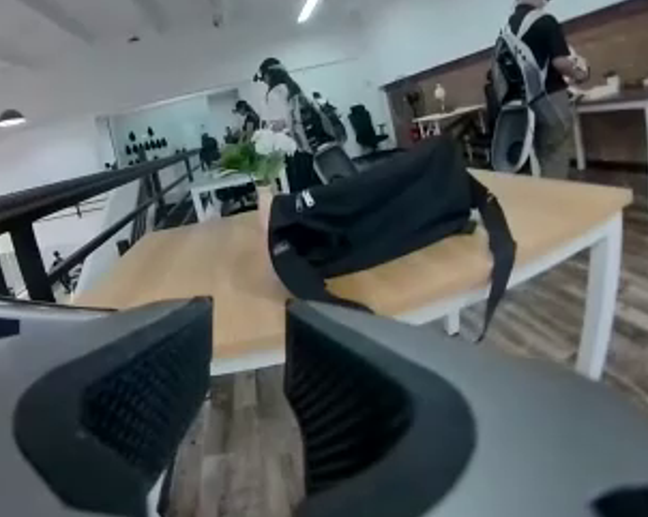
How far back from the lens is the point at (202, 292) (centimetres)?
61.0 centimetres
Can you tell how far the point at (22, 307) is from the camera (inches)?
3.9 inches
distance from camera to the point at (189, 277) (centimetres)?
68.2 centimetres
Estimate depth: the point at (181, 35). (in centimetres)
432.7 centimetres
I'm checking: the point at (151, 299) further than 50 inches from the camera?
no
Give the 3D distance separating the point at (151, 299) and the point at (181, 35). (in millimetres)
5783 millimetres
